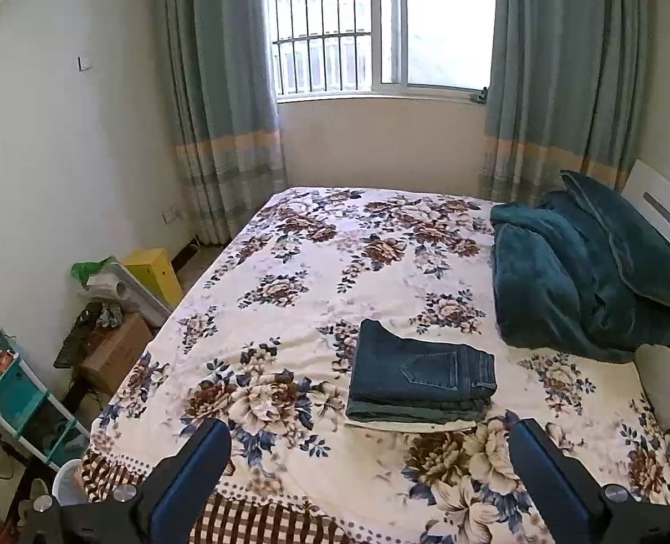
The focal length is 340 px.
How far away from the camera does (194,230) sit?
7.298 feet

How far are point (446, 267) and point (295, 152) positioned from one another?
111.7cm

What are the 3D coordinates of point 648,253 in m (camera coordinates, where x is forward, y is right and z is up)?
(0.632, 0.844, 0.094)

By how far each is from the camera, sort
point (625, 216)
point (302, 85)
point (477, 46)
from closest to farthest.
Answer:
point (625, 216) < point (477, 46) < point (302, 85)

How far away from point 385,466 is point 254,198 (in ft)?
5.509

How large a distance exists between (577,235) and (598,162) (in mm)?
666

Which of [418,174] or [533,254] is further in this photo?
[418,174]

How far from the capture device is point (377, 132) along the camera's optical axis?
157.6 centimetres

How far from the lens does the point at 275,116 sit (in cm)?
164.2

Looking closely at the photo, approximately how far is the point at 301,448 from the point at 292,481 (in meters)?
0.077

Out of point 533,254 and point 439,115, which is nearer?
point 533,254

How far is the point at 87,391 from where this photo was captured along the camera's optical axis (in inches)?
52.81

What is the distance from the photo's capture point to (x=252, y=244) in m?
1.322

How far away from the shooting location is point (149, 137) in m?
1.664

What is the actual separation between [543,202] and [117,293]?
1.873m

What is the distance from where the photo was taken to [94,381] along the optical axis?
126.0 cm

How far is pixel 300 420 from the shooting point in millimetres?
690

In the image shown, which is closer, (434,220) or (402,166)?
(434,220)

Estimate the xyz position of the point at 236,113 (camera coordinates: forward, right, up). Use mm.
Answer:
(1606, -521, 850)

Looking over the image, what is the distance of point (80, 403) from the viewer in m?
1.299

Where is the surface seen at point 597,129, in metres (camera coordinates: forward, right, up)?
(1.060, 1.108, 0.685)

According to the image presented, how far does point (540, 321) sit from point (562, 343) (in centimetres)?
9.9

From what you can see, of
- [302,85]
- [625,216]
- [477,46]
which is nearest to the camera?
[625,216]
